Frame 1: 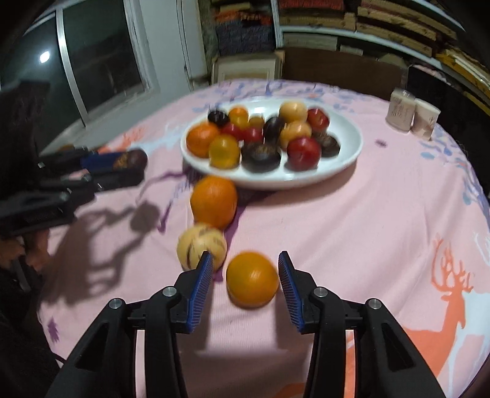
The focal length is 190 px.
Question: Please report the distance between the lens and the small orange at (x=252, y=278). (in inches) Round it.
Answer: 4in.

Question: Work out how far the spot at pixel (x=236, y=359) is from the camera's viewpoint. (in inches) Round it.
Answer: 4in.

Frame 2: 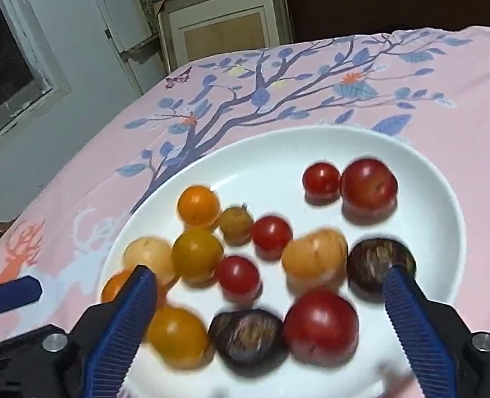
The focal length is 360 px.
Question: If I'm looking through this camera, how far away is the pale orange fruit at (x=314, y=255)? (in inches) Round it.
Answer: 8in.

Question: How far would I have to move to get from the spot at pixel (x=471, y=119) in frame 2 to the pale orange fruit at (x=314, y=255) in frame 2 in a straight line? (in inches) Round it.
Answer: 9in.

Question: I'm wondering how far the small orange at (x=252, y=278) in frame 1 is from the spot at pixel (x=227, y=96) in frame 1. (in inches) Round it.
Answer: 20in.

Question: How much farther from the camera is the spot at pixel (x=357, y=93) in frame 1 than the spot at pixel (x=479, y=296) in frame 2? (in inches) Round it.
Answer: 10in.

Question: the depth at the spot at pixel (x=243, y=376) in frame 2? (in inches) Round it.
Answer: 8in.

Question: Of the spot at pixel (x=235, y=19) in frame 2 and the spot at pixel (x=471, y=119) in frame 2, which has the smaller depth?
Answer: The spot at pixel (x=471, y=119) in frame 2.

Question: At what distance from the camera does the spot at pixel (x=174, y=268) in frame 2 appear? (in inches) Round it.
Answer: 10in.

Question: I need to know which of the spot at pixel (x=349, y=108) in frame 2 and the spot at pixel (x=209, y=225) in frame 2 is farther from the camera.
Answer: The spot at pixel (x=349, y=108) in frame 2.

